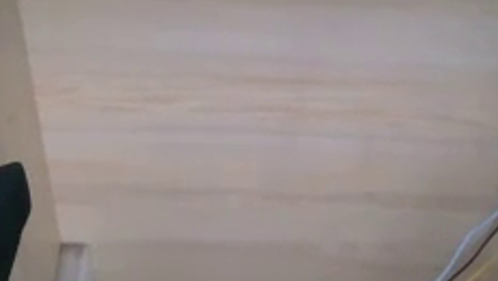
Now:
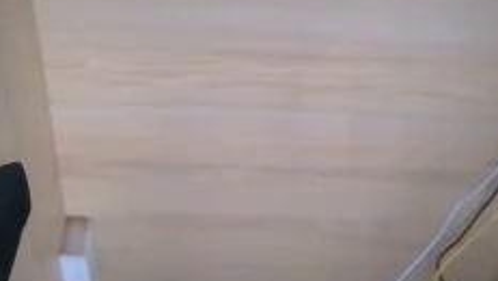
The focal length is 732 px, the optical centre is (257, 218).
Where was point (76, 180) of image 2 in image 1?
[71, 206]
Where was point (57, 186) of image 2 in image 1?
[51, 212]
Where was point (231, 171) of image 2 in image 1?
[231, 198]
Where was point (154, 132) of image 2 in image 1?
[150, 159]
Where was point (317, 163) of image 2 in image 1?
[321, 188]
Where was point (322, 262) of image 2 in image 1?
out of view
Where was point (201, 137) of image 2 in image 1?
[200, 163]
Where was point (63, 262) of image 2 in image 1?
out of view
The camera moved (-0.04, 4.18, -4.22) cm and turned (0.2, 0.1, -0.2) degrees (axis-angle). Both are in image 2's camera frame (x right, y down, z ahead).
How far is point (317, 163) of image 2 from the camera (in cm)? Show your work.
In image 1: (321, 188)
Lens distortion: small
Without the rotation = (321, 188) rotated by (-0.2, -0.1, 0.2) degrees = (320, 191)
Parallax in y = 191 - 163 = 28 px
Pixels from centre = 191 - 218 = -27 px
Depth = (focal length * move down - pixels from centre * move ahead) / parallax = (732 * 4.18 - (-27) * (-4.22)) / 28 = (3059.76 - 113.94) / 28 = 2945.82 / 28 = 105.2 cm
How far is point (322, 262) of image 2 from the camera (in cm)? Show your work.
In image 1: out of view, so can't triangulate
Estimated depth ≈ 120.8 cm
